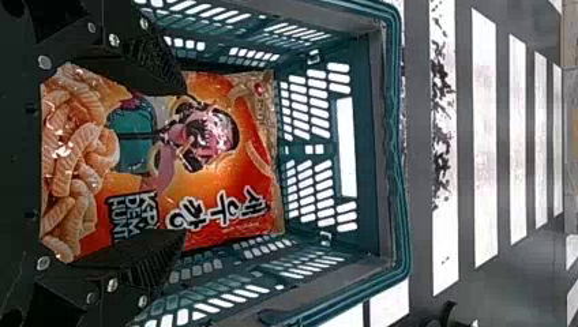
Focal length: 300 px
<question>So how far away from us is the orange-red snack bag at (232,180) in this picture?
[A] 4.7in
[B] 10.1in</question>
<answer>B</answer>
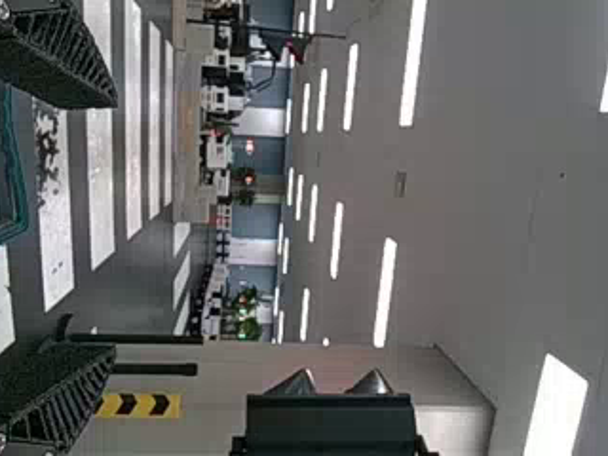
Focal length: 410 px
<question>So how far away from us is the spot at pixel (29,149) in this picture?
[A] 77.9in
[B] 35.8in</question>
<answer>A</answer>
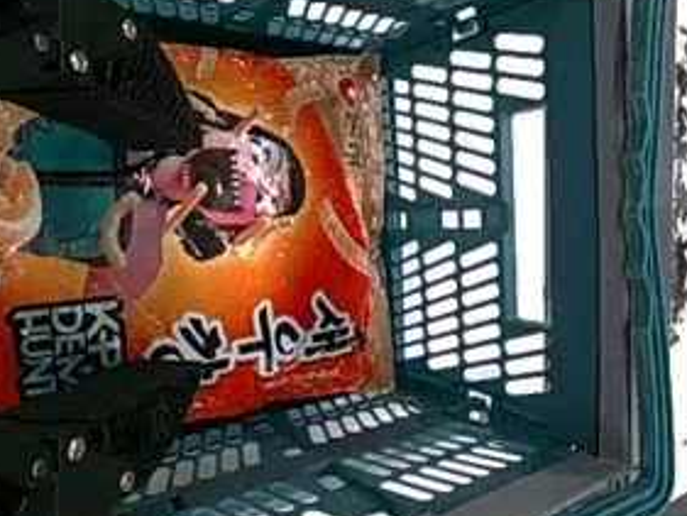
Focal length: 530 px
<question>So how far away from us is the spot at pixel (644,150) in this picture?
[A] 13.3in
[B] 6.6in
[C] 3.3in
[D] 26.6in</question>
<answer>B</answer>
